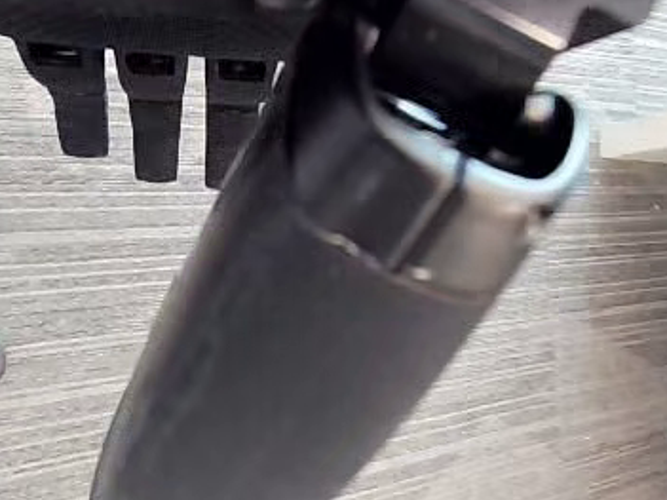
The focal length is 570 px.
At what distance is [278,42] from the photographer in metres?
0.077

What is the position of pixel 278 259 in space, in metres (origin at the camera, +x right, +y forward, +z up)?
(-0.006, 0.063, -0.001)

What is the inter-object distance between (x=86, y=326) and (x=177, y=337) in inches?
23.61

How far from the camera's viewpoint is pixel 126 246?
63.3 cm

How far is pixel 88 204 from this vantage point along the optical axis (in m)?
0.608

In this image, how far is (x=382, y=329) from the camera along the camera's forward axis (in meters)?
0.065

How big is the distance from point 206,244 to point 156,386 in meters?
0.021

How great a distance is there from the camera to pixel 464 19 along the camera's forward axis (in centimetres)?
5.5

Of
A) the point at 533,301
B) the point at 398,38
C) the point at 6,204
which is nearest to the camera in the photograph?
the point at 398,38

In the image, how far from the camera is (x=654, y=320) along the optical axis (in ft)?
3.860

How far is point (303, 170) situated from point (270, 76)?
6.2cm

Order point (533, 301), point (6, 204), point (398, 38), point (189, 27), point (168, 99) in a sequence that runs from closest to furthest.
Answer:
point (398, 38) → point (189, 27) → point (168, 99) → point (6, 204) → point (533, 301)

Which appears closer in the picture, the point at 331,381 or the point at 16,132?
the point at 331,381

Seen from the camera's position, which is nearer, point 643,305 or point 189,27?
point 189,27

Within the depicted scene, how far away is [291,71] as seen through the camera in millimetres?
64

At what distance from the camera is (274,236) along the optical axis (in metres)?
0.062

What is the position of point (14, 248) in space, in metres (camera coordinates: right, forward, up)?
(-0.337, 0.570, 0.000)

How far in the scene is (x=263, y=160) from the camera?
0.064 meters

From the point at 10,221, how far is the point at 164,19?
57.8cm

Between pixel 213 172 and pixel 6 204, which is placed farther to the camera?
pixel 6 204

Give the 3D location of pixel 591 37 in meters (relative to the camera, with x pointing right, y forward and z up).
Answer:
(0.027, 0.064, 0.023)

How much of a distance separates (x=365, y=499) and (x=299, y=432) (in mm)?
812

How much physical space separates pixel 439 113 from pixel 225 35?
37 mm
